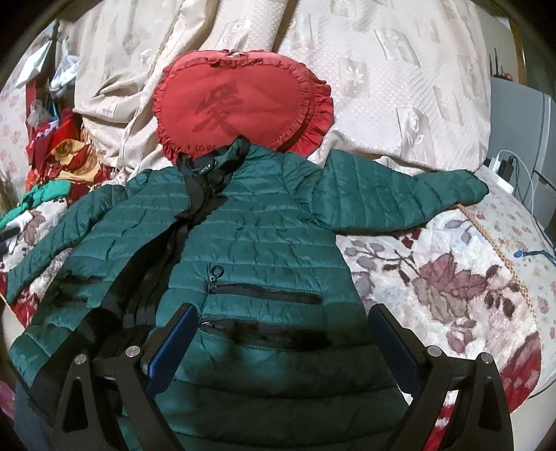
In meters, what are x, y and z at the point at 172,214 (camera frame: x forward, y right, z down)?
(0.341, -0.190, -0.055)

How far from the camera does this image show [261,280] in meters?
0.213

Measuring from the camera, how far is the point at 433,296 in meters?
0.244

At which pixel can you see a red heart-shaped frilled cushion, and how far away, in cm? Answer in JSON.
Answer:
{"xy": [243, 108], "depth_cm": 38.2}

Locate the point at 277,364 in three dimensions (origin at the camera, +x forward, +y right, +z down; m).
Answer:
(0.144, -0.002, 0.089)

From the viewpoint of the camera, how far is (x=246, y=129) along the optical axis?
16.05 inches

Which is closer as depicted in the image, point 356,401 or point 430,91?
point 356,401

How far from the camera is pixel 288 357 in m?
0.150

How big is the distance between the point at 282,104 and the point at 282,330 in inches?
16.99

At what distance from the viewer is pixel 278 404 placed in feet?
0.372

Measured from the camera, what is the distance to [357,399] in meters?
0.116

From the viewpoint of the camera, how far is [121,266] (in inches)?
8.51

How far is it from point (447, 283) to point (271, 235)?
0.915 feet

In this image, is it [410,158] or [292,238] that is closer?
[292,238]

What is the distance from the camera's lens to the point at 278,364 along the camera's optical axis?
0.473 feet

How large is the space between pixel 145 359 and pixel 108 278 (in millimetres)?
211

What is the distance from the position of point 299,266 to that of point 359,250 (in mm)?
125

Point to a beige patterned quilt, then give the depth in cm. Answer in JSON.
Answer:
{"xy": [400, 80], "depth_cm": 38.0}

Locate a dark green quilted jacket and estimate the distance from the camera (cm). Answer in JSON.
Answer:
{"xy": [264, 243], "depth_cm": 26.4}

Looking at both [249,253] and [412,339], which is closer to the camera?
[412,339]

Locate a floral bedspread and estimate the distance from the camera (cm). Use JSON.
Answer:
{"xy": [452, 278], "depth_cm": 24.8}
